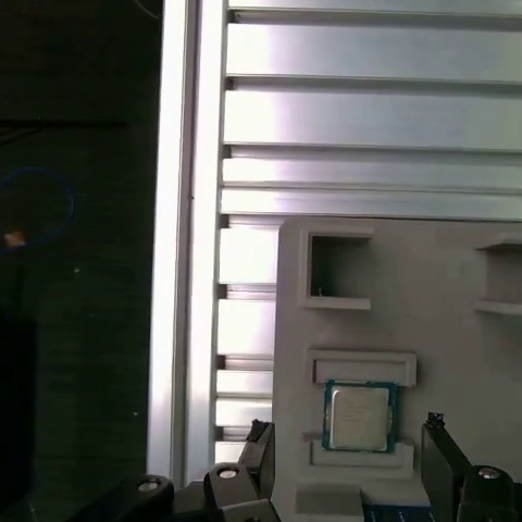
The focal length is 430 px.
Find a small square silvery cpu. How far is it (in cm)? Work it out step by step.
Location: (359, 408)
Endpoints: (325, 414), (396, 418)
Apparent size = sqrt((396 - 325)**2 + (418 - 414)**2) = 71 px
True size ~ 3.7 cm
Distance = focal length * true size / apparent size = 430 * 3.7 / 71 = 22.4 cm
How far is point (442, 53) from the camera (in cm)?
24.8
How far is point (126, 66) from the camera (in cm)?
110.6
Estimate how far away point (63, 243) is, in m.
1.092
